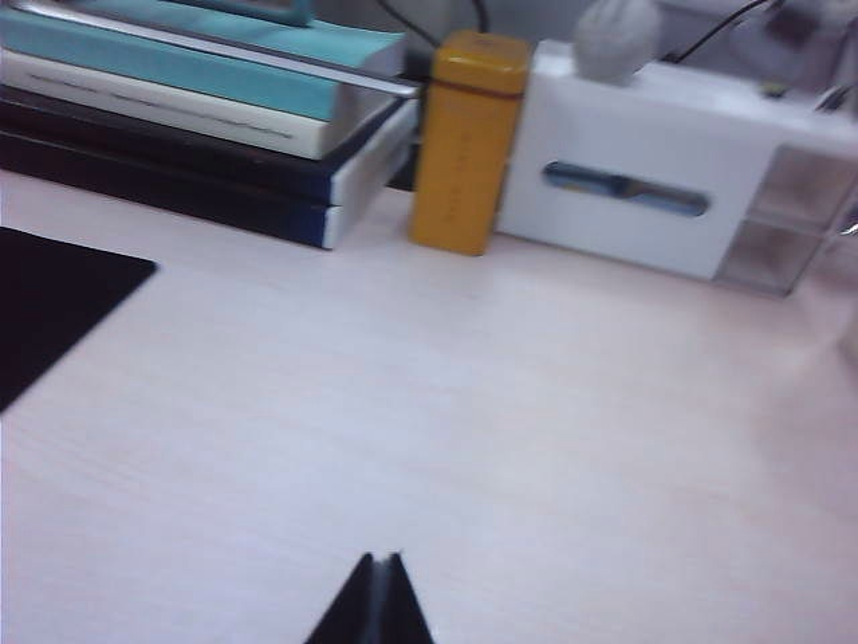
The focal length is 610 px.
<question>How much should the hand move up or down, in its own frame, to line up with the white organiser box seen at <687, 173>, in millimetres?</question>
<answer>down 54</answer>
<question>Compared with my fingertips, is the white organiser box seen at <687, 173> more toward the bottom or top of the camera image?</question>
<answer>top</answer>
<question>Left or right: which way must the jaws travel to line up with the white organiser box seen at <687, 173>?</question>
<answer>right</answer>
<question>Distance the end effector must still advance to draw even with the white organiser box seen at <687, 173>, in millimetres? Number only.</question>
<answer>359</answer>
